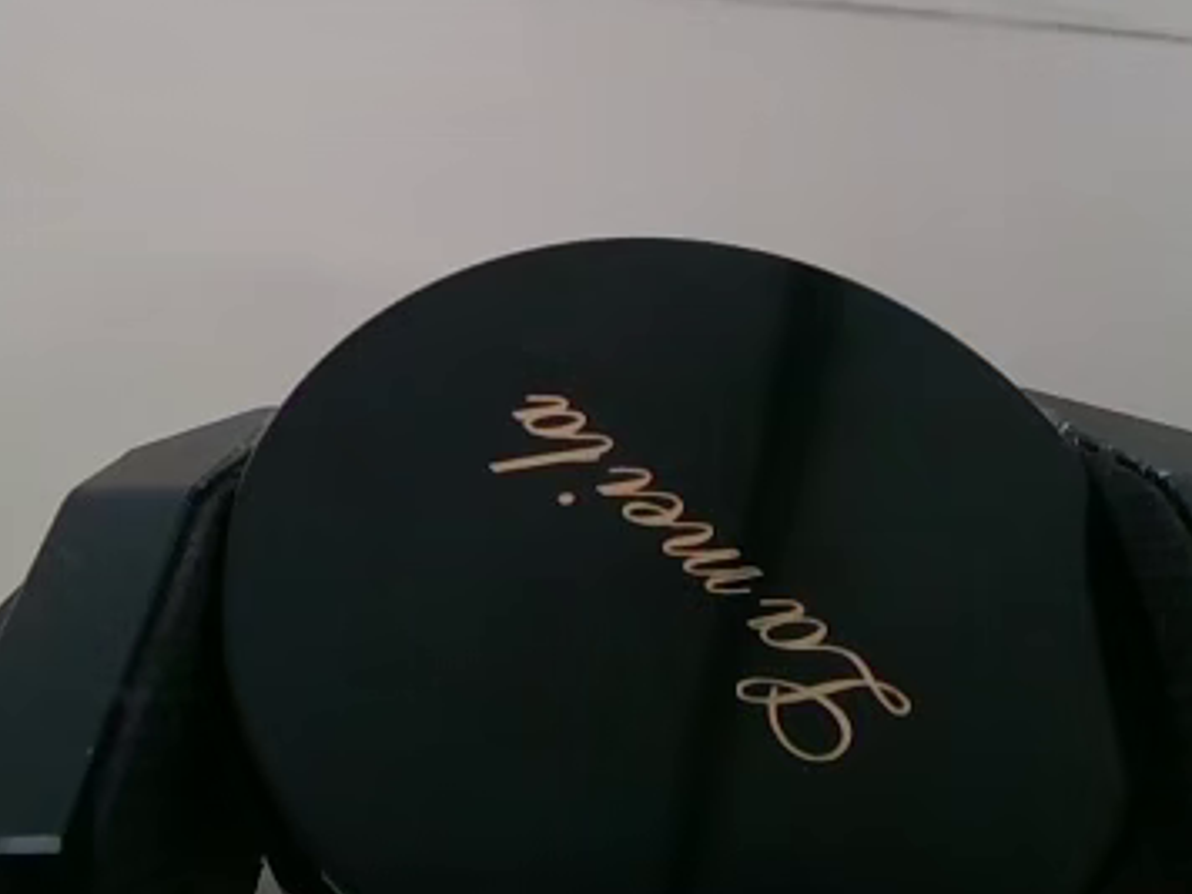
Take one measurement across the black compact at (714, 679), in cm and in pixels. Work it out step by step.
Real span: about 4.5 cm
Endpoints: (248, 739), (1098, 631)
Span in the image = sqrt((1098 - 248)^2 + (739 - 631)^2) = 857 px
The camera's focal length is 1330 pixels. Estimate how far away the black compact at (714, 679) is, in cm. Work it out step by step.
Distance = focal length * real span / span in the image = 1330 * 4.5 / 857 = 7.0 cm
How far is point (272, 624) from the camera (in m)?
0.068
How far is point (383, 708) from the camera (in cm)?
6.5
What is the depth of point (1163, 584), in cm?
6.9
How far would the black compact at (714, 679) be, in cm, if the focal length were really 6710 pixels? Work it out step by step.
Distance = focal length * real span / span in the image = 6710 * 4.5 / 857 = 35.2 cm
